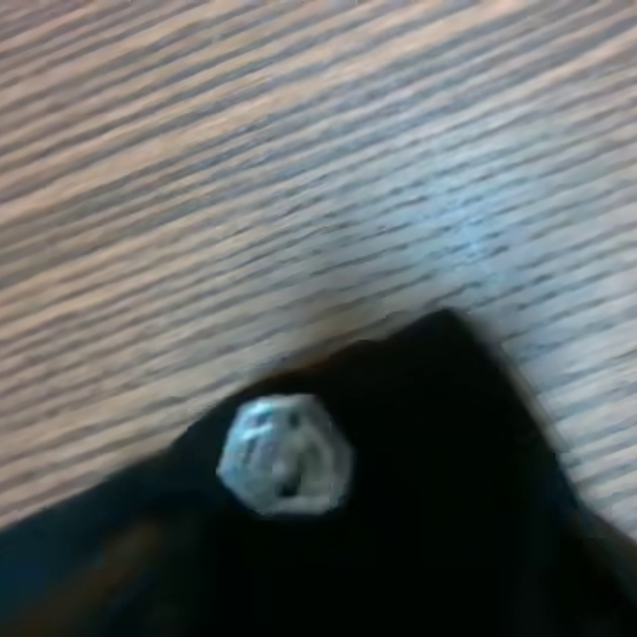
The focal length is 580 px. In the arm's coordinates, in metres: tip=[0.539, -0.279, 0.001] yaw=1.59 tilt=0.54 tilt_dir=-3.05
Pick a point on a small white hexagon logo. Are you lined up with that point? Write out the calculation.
Small white hexagon logo: at (283, 455)
Going straight down, the gripper lands at: (383, 517)
Error right in the picture ≈ -0.017 m
Error up in the picture ≈ 0.011 m
Picture right, in the arm's axes = (cos(yaw), sin(yaw)) = (cos(1.59), sin(1.59)) = (-0.019, 1.000)
Picture up, in the arm's axes = (-sin(yaw), cos(yaw)) = (-1.000, -0.019)
Move = error right × picture right + error up × picture up = -0.017 × (-0.019, 1.000) + 0.011 × (-1.000, -0.019) = (-0.011, -0.017) m
New position = tip + move = (0.539, -0.279) + (-0.011, -0.017) = (0.528, -0.296) m
Distance to move = √((-0.011)² + (-0.017)²) = 0.02025 m
Lined up (within 0.02 m)? 0.02025 ≥ 0.02, so no
